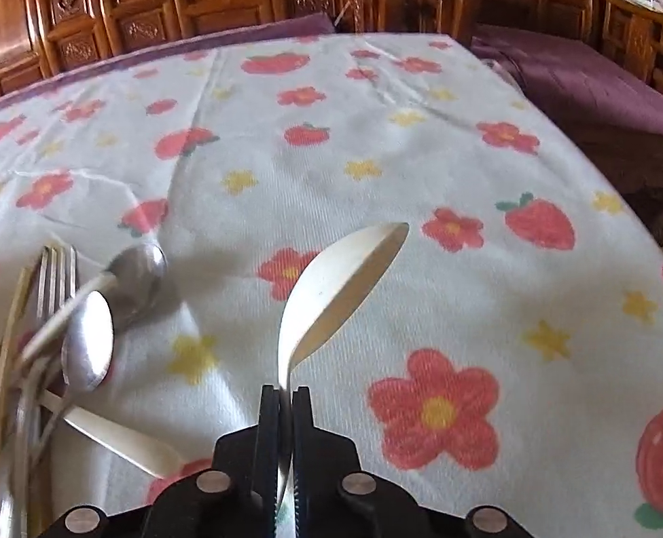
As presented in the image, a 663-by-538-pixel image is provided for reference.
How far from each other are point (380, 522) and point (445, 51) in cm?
53.4

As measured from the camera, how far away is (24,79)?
0.97 metres

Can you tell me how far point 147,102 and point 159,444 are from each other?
0.37m

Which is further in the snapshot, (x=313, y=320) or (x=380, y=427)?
(x=380, y=427)

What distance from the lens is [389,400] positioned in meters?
0.16

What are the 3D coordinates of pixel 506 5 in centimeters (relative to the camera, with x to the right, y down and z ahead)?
(54.1, -78.9, 99.0)

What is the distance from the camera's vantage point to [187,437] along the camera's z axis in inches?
5.86

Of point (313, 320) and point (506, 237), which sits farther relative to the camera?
point (506, 237)

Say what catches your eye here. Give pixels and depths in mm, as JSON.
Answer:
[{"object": "cream plastic spoon", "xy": [335, 287], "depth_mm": 114}]

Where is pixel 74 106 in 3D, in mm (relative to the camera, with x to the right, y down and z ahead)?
(-312, -211, 421)

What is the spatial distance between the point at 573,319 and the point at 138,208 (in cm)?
26.7

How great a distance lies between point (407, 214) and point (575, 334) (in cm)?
11.5

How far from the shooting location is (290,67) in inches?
16.66

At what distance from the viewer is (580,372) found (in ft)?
0.54

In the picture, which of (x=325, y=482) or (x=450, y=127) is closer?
(x=325, y=482)

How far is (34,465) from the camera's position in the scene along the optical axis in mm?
131

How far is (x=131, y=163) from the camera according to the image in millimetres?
298

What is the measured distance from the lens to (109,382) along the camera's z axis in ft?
0.54
